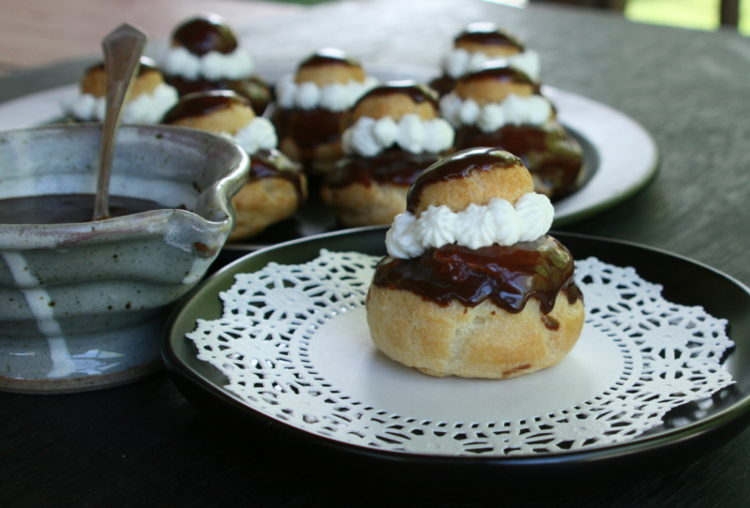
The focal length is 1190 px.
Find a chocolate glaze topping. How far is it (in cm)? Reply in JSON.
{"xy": [486, 276], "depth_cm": 33.9}
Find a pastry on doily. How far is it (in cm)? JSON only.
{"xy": [475, 274], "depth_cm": 33.9}
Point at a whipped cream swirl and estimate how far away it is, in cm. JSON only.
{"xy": [472, 226], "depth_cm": 34.0}
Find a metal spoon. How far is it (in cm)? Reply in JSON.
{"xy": [116, 95], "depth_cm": 40.4}
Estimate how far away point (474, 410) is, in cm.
32.2
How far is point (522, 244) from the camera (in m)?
0.347
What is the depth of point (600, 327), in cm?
36.5
